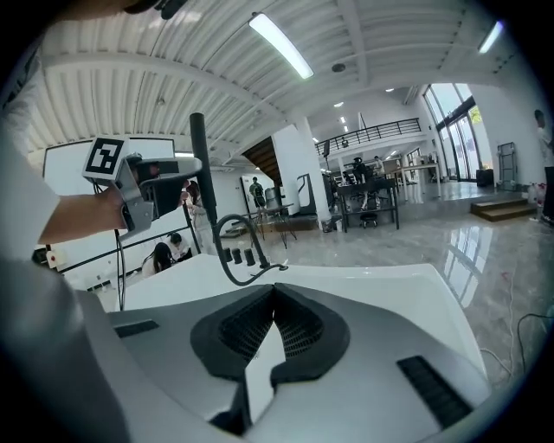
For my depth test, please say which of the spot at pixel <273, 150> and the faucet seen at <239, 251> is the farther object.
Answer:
The spot at pixel <273, 150>.
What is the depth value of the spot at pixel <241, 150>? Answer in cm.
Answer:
382.8 cm.
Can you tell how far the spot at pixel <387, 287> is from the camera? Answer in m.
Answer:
0.321 m.
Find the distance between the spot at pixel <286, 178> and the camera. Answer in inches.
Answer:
135.3 in.
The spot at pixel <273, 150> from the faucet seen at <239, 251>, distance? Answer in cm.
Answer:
419.7 cm.
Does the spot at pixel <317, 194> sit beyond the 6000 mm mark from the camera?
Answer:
No.
